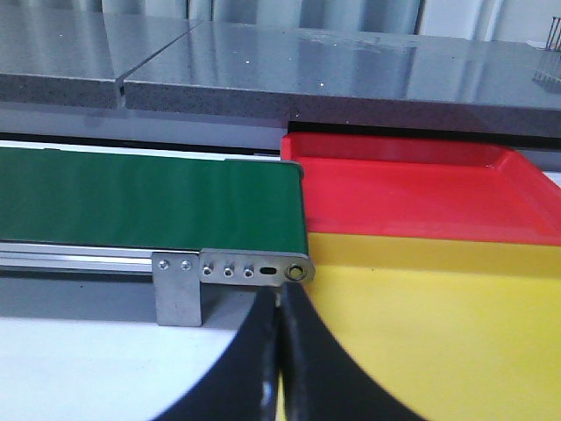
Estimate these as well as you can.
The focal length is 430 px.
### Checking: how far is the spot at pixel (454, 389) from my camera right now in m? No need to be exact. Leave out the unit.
0.29

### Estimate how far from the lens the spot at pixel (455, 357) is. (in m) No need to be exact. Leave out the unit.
0.32

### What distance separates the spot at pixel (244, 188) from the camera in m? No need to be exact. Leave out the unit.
0.38

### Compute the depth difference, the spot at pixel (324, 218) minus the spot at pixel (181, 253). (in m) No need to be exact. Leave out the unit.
0.17

